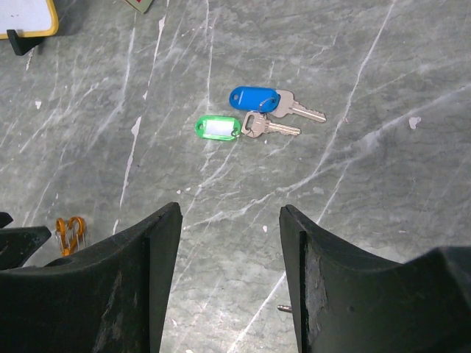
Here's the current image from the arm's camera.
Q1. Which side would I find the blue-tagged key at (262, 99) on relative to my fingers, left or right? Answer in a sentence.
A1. Relative to my fingers, the blue-tagged key at (262, 99) is on my right.

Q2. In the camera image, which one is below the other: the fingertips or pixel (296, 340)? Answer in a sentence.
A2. In the camera image, pixel (296, 340) is below the fingertips.

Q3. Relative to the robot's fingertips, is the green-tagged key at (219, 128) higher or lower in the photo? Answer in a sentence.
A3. In the photo, the green-tagged key at (219, 128) appears higher than the robot's fingertips.

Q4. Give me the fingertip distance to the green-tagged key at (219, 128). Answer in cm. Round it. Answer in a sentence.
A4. Distance from the claw tips to the green-tagged key at (219, 128) is estimated at 14 cm.

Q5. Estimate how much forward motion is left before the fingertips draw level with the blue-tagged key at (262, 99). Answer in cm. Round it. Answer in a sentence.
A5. The forward distance from the fingertips along the approach axis to the blue-tagged key at (262, 99) is 13 cm.

